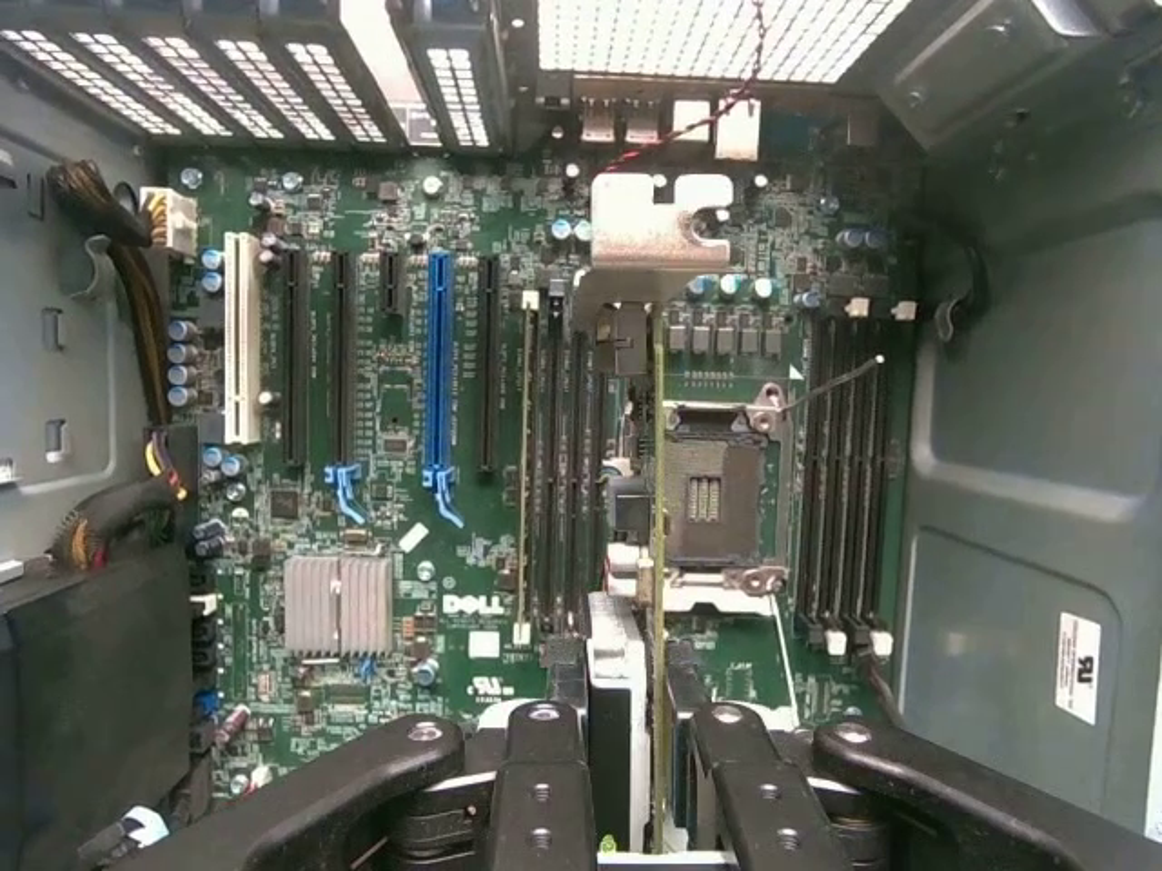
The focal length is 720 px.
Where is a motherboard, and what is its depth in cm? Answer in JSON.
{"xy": [429, 470], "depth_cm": 29.7}
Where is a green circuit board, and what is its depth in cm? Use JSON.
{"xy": [458, 603], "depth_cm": 31.2}
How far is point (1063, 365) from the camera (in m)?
0.228
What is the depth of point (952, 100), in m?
0.230
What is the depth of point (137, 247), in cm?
27.2
